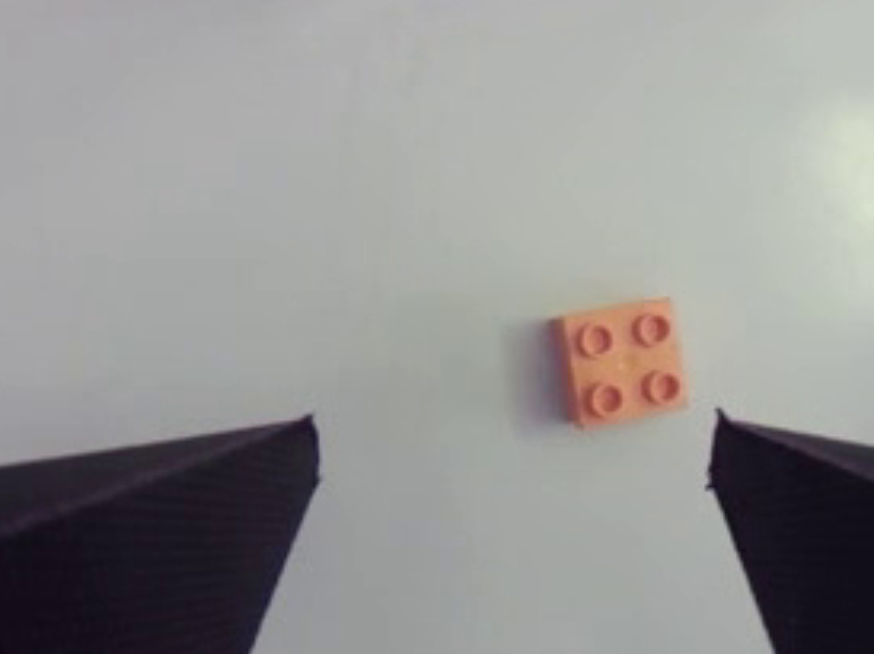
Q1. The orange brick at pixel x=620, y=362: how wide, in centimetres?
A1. 3.5

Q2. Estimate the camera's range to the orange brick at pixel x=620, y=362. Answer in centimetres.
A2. 19.4

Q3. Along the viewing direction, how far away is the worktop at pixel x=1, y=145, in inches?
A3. 7.9

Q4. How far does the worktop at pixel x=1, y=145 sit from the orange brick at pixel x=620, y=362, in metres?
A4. 0.214

